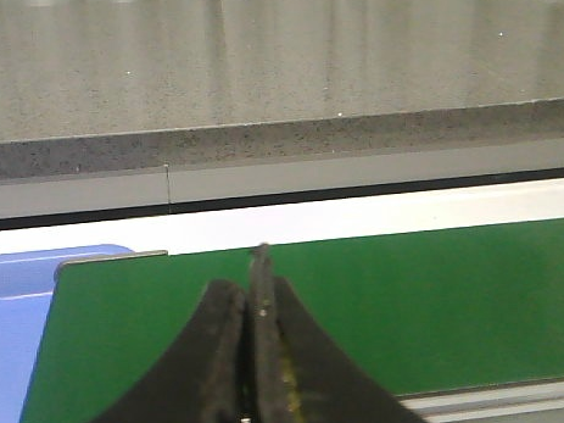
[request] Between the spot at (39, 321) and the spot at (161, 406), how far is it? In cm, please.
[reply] ~44 centimeters.
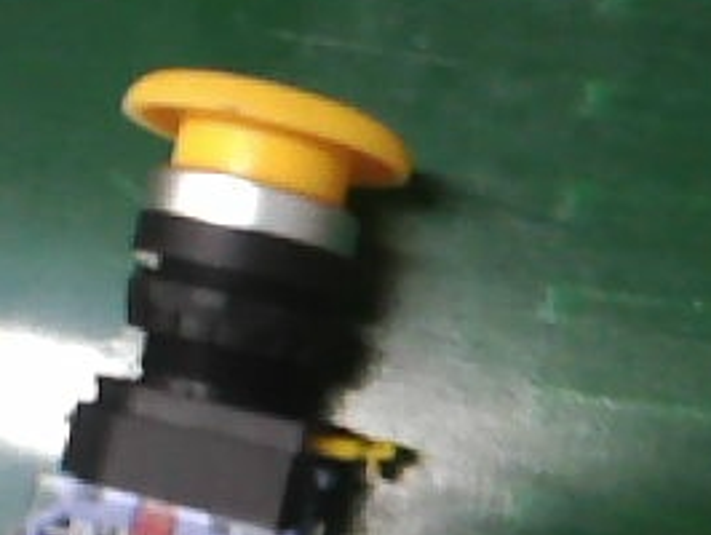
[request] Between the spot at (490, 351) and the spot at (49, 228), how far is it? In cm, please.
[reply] ~7 centimeters.
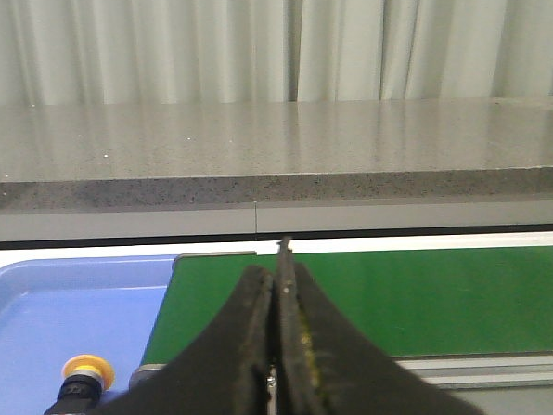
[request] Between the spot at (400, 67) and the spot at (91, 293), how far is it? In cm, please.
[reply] ~90 centimeters.
